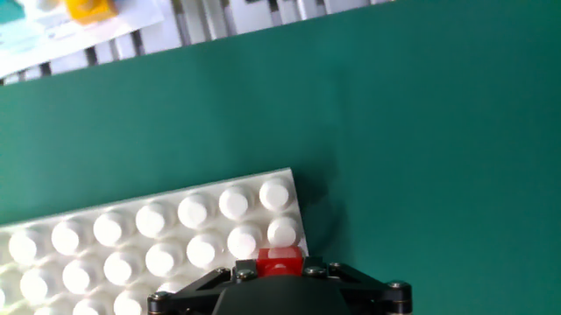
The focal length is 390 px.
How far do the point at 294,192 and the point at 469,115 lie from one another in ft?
0.616

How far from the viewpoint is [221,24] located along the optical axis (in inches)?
12.57

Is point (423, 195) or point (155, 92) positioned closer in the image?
point (155, 92)

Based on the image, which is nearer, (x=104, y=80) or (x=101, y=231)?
(x=101, y=231)

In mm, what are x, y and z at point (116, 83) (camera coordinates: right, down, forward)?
(-132, -63, 313)

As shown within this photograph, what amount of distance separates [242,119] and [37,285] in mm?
180

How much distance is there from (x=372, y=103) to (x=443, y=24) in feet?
0.290

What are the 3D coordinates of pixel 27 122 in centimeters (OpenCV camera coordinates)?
(-19.9, -3.1, 30.8)

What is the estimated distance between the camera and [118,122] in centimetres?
31.5

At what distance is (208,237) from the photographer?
0.784 ft

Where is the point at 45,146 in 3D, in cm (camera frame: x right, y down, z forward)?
(-18.7, -1.3, 31.1)

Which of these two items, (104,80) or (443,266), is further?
(443,266)

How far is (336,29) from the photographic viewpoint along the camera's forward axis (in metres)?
0.325

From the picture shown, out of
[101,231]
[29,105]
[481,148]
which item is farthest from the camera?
[481,148]

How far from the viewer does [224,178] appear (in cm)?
32.7

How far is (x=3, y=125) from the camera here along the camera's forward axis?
30.6 centimetres

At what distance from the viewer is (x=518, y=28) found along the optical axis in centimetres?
33.7

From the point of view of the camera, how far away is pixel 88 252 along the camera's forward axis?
0.237m

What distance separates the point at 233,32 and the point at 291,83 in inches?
2.44

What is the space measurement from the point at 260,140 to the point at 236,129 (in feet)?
0.073

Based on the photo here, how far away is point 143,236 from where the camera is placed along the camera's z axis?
0.240 m

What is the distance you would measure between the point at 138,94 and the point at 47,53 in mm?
74

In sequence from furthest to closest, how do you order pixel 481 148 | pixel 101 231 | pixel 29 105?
pixel 481 148 > pixel 29 105 > pixel 101 231
